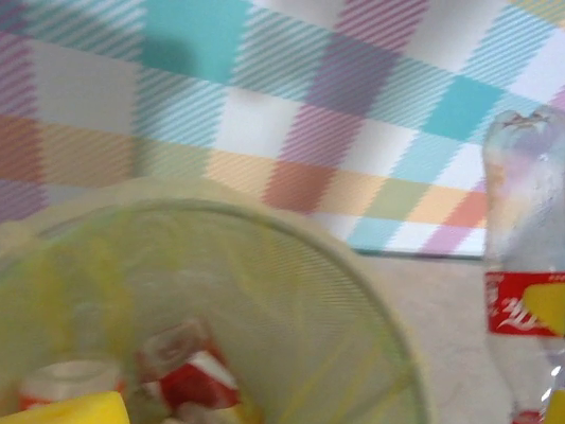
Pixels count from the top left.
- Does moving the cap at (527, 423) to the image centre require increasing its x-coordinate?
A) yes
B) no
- B
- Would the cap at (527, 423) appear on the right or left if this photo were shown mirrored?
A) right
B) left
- B
